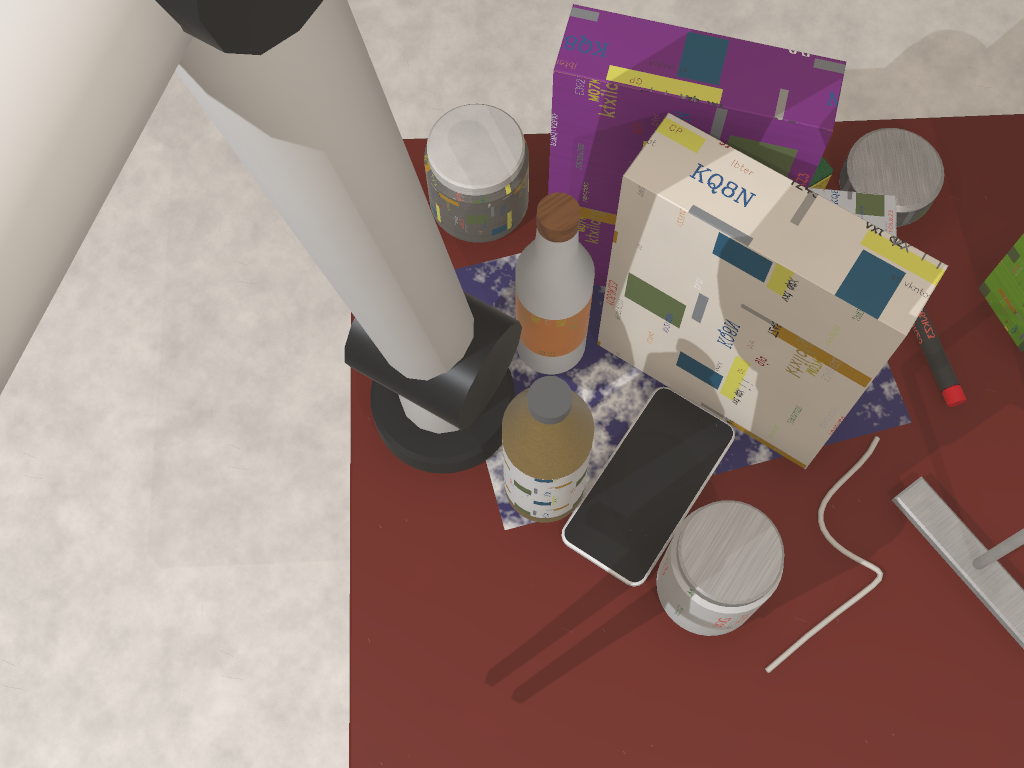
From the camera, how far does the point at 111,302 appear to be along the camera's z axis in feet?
6.21

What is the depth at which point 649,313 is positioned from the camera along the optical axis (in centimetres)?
93.5

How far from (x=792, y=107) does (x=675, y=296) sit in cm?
16.5

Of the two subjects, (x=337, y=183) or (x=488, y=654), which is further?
(x=488, y=654)

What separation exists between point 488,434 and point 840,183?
0.40 meters

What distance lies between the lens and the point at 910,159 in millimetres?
1073

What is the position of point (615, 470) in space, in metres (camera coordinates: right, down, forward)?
(0.085, 0.071, 1.002)

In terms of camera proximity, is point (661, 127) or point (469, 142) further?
point (469, 142)

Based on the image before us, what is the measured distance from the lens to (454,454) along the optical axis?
0.98 metres

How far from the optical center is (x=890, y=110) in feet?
6.58

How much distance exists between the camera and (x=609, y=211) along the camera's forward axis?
0.94 metres

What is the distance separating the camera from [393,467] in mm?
1013

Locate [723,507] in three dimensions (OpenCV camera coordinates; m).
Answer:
(0.151, 0.088, 0.871)

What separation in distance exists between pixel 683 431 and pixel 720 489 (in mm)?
56

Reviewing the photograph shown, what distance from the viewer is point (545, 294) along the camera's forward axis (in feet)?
2.96

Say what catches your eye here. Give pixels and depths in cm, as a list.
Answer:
- phone [648,486]: 99.7 cm
- jar [720,567]: 85.6 cm

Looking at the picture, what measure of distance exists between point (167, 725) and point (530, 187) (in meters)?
0.98

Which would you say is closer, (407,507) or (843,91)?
(407,507)
